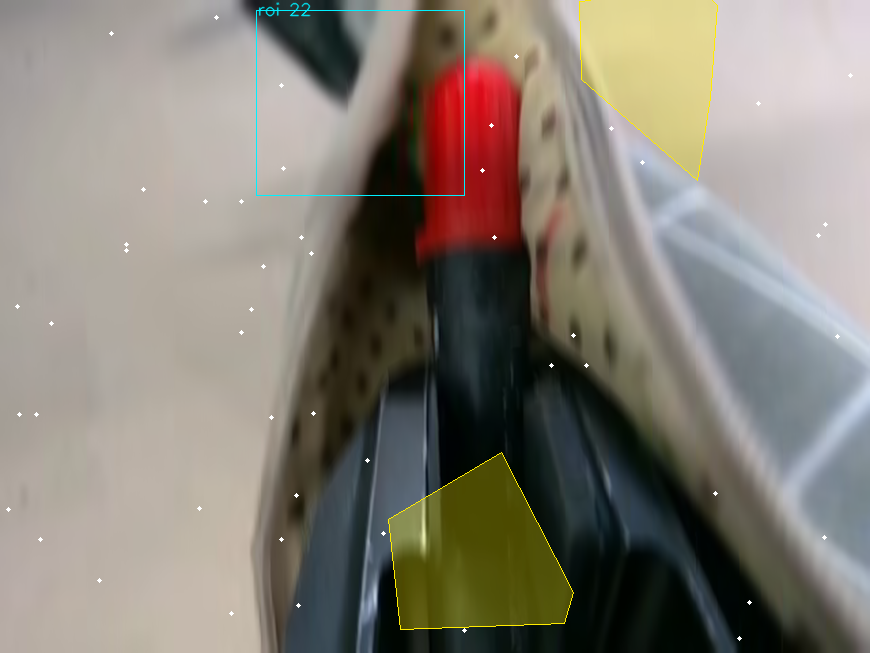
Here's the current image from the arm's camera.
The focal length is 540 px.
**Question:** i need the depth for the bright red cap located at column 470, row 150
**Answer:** 8.8cm.

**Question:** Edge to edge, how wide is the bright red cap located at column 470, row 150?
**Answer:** 1.6cm.

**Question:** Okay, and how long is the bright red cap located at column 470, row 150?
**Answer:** 3.0cm.

